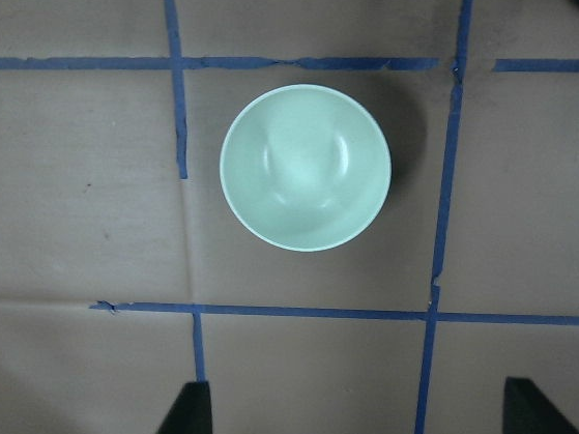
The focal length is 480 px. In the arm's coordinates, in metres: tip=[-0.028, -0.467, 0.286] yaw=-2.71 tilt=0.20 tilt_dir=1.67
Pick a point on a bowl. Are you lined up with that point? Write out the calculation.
Bowl: pixel (307, 157)
Spot straight below the gripper: (354, 200)
Error right in the picture ≈ -0.041 m
Error up in the picture ≈ 0.033 m
Picture right, in the arm's axes = (cos(yaw), sin(yaw)) = (cos(-2.71), sin(-2.71)) = (-0.908, -0.418)
Picture up, in the arm's axes = (-sin(yaw), cos(yaw)) = (0.418, -0.908)
Move = error right × picture right + error up × picture up = -0.041 × (-0.908, -0.418) + 0.033 × (0.418, -0.908) = (0.051, -0.013) m
New position = tip + move = (-0.028, -0.467) + (0.051, -0.013) = (0.023, -0.480) m
Distance to move = √(0.051² + (-0.013)²) = 0.053 m
Lined up (within 0.02 m)? 0.053 ≥ 0.02, so no
